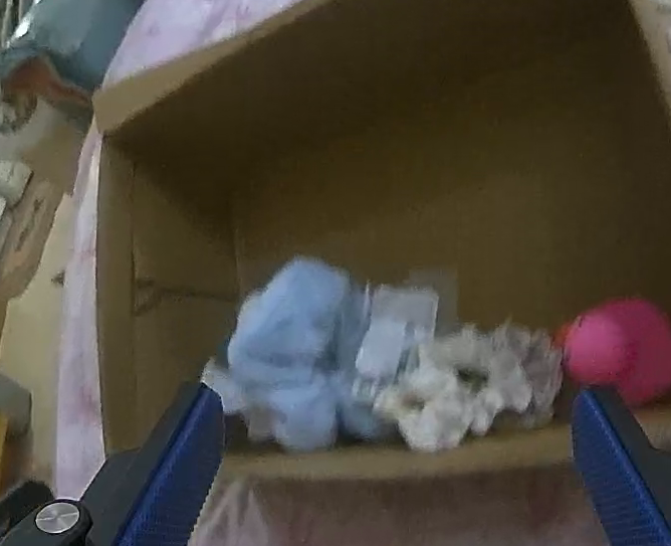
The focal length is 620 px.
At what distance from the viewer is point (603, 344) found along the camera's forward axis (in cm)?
21.2

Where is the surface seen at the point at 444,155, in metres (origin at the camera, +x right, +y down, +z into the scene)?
(0.055, -0.060, 0.308)

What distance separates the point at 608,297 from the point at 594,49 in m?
0.119

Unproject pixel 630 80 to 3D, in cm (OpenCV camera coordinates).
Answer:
(13.4, -8.7, 25.0)

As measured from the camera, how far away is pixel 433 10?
24.3 centimetres

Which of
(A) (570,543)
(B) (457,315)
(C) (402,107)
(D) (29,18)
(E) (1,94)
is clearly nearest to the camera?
(A) (570,543)

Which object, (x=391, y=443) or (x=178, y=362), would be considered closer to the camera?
(x=391, y=443)

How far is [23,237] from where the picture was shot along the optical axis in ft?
7.976

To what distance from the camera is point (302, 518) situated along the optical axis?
0.305 m

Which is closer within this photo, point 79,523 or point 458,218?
point 79,523

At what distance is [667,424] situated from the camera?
0.490ft

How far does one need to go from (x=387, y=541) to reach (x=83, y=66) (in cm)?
57.1

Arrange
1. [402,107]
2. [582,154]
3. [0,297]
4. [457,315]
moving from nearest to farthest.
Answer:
[582,154] → [457,315] → [402,107] → [0,297]

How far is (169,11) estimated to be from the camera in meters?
0.639

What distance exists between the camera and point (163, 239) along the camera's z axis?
0.349 m

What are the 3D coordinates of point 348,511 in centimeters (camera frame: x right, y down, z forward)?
(0.4, 11.8, 29.1)

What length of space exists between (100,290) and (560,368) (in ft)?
0.754

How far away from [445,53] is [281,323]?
0.146 m

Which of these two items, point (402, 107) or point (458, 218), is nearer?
point (458, 218)

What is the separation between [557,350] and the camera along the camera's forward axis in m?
0.257

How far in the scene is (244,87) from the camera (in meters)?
0.295

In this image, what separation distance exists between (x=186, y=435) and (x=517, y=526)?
0.182 metres

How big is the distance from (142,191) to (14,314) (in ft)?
6.841
